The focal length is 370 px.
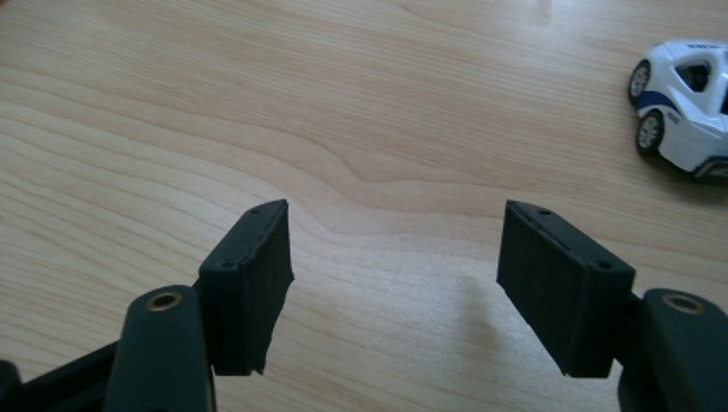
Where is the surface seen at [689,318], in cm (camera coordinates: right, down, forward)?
(5.3, 1.8, 6.0)

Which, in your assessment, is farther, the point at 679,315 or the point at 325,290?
the point at 325,290

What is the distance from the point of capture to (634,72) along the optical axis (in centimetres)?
15.6

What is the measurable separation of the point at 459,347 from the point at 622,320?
0.189 feet

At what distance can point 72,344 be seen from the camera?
0.422 feet

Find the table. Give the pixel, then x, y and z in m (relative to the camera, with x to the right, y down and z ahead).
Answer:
(258, 103), at (-0.049, -0.048, 0.175)

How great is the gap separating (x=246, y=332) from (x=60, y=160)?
16.0cm

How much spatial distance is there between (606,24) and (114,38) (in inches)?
10.27

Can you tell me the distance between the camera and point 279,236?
3.54 inches

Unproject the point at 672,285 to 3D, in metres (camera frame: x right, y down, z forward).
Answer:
(0.101, 0.026, 0.120)

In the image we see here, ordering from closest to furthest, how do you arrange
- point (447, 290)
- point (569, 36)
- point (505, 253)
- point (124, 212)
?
point (505, 253)
point (447, 290)
point (124, 212)
point (569, 36)

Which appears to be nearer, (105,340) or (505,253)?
(505,253)

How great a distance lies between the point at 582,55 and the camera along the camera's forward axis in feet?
0.564

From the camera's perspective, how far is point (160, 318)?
0.202ft

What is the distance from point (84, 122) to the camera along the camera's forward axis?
7.04 inches

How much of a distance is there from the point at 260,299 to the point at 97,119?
0.534 ft

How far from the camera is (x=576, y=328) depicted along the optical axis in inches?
2.75

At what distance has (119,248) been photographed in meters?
0.145
